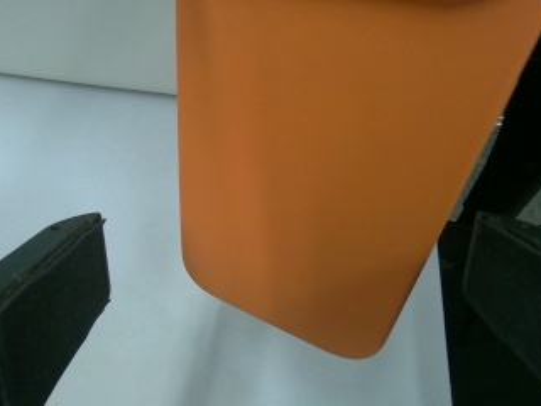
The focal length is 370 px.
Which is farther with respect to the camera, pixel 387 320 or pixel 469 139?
pixel 387 320

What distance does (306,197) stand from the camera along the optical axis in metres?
0.106

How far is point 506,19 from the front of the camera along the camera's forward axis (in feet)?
0.236

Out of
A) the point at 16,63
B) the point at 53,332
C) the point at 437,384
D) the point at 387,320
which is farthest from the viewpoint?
the point at 16,63

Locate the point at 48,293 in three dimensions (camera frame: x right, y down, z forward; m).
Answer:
(-0.040, 0.016, 0.064)

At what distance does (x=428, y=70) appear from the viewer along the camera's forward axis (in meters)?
0.081

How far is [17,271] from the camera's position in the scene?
0.060 meters

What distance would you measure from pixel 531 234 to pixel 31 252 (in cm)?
9.9

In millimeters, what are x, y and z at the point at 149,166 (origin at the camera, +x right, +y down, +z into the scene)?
(-73, -22, 217)

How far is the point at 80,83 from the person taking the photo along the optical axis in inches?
9.63

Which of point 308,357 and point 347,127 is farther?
point 308,357

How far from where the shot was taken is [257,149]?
105 mm

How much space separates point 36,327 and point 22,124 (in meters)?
0.216

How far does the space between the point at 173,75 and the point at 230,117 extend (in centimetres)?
14.4

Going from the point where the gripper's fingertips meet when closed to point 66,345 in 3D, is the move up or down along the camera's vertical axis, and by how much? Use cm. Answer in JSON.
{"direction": "down", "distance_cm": 2.1}

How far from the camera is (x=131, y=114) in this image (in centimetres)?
23.8

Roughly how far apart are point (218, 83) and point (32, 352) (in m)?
0.076

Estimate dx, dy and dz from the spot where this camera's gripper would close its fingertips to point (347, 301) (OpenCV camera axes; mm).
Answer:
(21, 23, 2)

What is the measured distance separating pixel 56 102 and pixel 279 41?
0.210 meters

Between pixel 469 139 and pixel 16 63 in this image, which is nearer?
pixel 469 139

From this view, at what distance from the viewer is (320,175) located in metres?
0.101

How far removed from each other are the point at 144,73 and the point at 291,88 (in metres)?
0.167

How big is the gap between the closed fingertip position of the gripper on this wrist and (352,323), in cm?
3.9

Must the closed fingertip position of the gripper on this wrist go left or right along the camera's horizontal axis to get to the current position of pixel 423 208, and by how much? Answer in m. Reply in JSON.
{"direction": "right", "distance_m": 0.036}

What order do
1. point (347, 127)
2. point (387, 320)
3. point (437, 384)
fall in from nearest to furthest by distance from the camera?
point (347, 127) → point (387, 320) → point (437, 384)

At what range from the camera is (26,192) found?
0.200 metres

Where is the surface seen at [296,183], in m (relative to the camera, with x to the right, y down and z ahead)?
(0.007, -0.006, 0.105)
